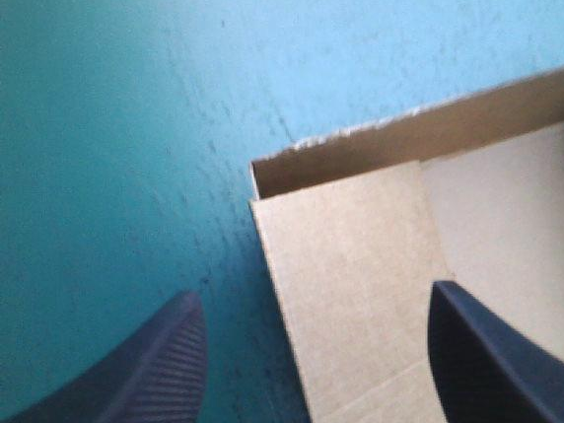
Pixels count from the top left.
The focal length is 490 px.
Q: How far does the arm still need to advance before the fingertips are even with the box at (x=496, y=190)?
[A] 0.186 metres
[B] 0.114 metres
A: [A]
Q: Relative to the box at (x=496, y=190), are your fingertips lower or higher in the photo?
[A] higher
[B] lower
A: [B]
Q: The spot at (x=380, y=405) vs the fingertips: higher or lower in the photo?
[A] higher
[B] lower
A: [B]
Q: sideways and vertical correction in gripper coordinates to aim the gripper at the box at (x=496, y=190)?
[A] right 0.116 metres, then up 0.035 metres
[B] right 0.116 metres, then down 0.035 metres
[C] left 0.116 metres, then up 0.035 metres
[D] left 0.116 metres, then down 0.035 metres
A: [B]
